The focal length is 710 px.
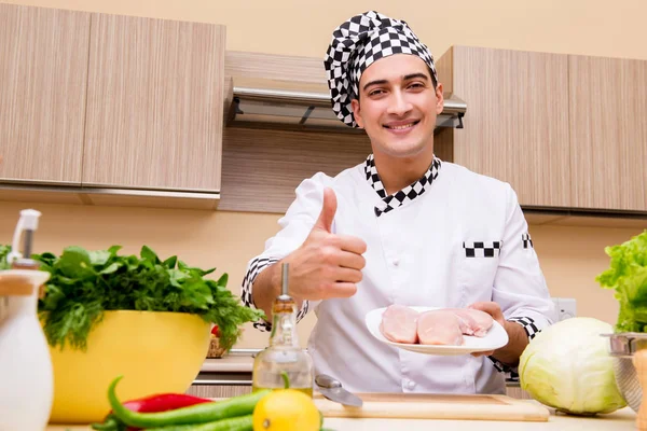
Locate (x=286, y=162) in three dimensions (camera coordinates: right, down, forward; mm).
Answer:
(-160, -229, 3051)

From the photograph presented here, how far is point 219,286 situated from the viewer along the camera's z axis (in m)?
0.90

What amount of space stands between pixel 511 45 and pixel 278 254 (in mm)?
2244

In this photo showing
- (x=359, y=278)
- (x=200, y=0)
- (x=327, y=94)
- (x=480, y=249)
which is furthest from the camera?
(x=200, y=0)

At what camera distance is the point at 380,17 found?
179 centimetres

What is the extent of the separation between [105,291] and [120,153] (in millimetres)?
1933

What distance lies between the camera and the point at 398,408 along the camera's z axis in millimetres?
975

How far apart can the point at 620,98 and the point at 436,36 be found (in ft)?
2.79

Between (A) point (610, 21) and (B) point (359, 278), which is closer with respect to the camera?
(B) point (359, 278)

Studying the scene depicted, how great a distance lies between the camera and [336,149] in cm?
310

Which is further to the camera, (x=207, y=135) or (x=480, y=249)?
(x=207, y=135)

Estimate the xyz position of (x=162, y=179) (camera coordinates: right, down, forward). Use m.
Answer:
(-0.60, -0.14, 2.67)

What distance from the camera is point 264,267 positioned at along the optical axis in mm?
1429

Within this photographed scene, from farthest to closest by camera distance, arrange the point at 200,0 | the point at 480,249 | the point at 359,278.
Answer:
the point at 200,0, the point at 480,249, the point at 359,278

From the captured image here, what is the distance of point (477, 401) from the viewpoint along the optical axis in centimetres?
109

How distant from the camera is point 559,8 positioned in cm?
338

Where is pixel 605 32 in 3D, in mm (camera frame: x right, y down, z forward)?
(1352, -877, 3408)

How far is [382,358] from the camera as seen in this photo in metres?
1.55

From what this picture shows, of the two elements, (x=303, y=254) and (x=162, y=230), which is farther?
(x=162, y=230)

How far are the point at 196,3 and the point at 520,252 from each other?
202cm

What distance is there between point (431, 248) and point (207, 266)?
4.85ft

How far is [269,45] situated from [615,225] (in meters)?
1.75

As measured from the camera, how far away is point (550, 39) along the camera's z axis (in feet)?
11.0
